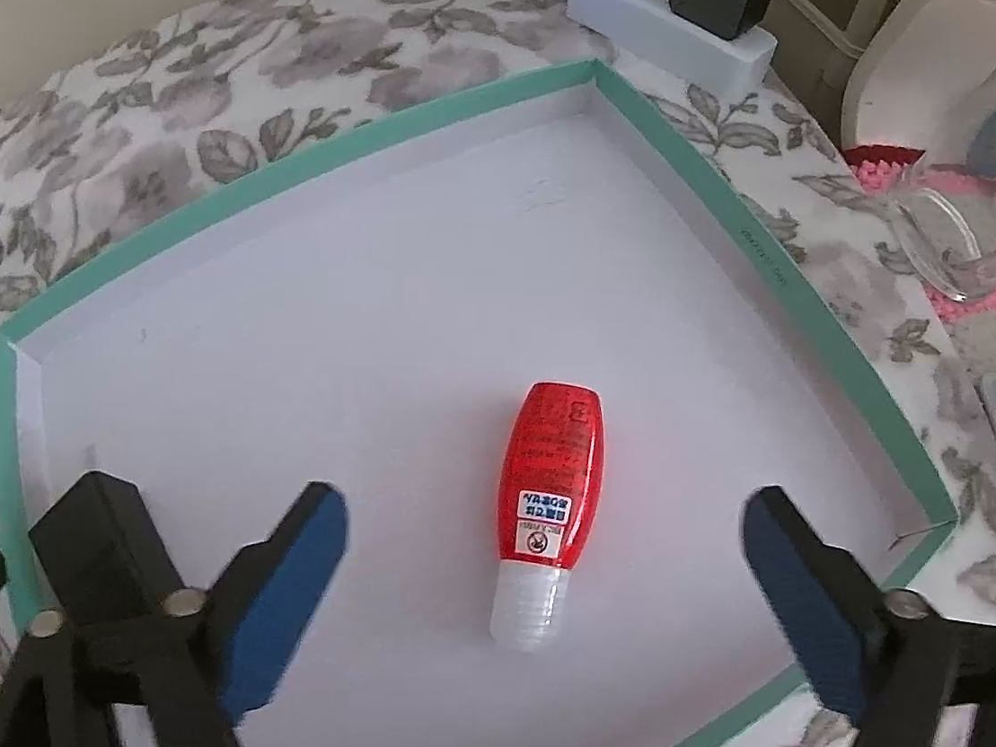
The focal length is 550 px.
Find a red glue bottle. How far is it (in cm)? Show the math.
Location: (552, 470)
Endpoints: (498, 509), (591, 525)
Size in the image = √((591 - 498)² + (525 - 509)²) = 94 px
True size ≈ 2.5 cm
Distance from the camera = focal length · true size / size in the image = 550 · 2.5 / 94 = 14.6 cm
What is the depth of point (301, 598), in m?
0.082
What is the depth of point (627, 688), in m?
0.137
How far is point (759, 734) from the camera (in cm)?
13.1
